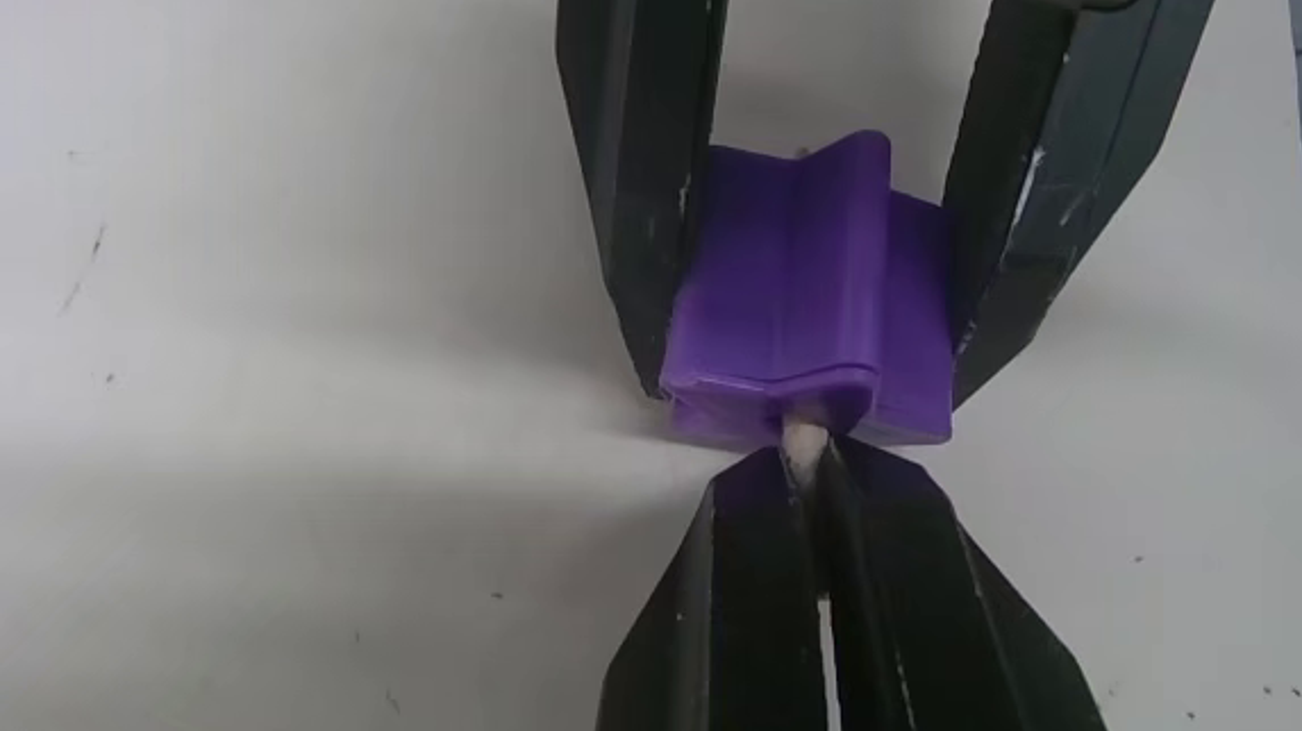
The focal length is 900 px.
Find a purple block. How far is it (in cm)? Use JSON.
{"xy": [810, 316], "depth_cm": 8.9}
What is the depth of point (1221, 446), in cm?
12.6
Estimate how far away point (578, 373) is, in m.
0.113
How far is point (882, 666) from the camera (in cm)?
6.3
